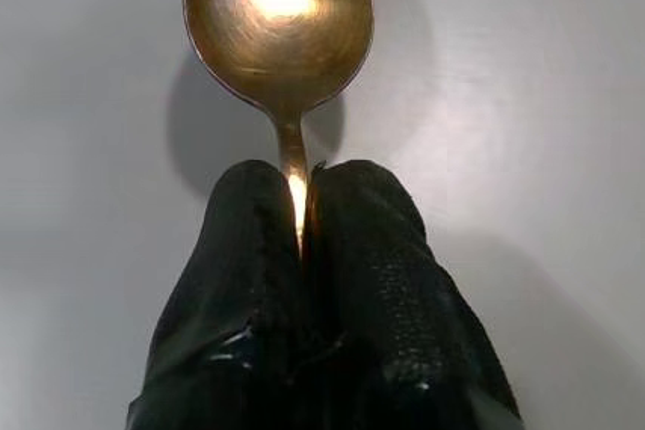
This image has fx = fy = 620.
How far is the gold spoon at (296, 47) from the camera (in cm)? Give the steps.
True span ≈ 3.3 cm
Edge pixels: (224, 85), (370, 9)
Apparent span = √((370 - 224)² + (85 - 9)²) = 165 px
Depth = focal length · true span / apparent span = 620 · 3.3 / 165 = 12.4 cm
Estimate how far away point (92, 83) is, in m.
0.149
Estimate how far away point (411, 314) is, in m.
0.064
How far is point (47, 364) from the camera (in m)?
0.126
